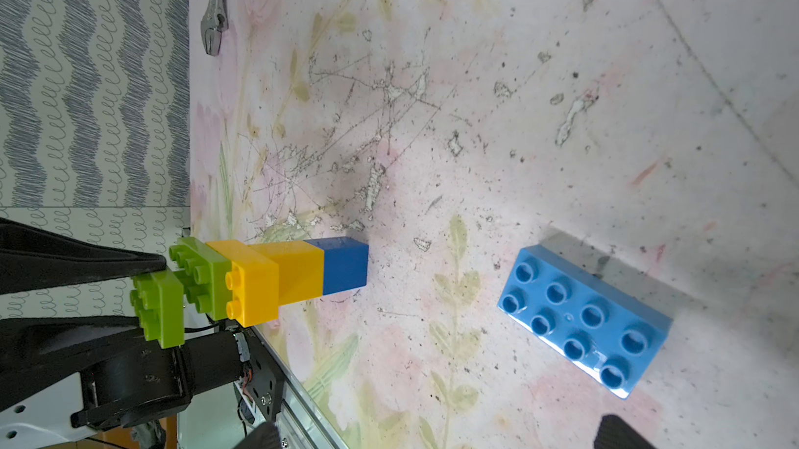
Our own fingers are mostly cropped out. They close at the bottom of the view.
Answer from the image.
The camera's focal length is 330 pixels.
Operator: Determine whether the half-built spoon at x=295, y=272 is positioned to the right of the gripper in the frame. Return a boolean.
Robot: False
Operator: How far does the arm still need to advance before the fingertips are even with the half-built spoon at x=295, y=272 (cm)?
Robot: About 12.1 centimeters
